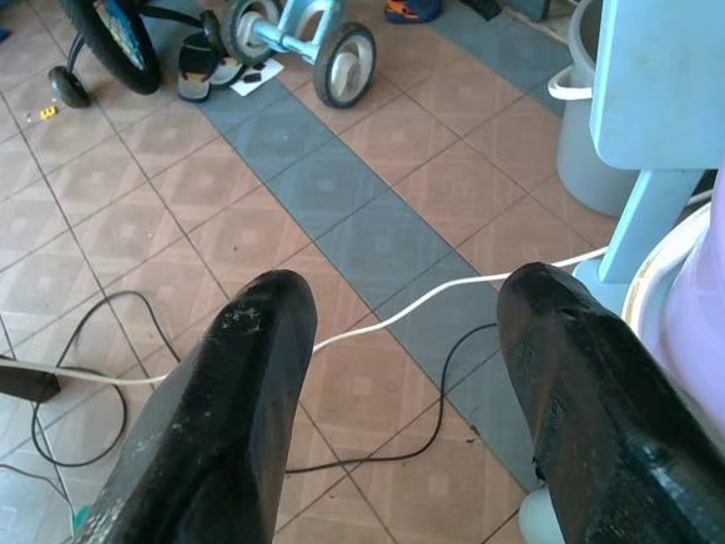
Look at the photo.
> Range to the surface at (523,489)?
76.3 cm.
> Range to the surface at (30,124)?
128.9 cm.
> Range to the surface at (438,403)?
84.1 cm.
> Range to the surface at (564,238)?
93.7 cm.
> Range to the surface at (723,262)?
23.4 cm.
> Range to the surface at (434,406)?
84.1 cm.
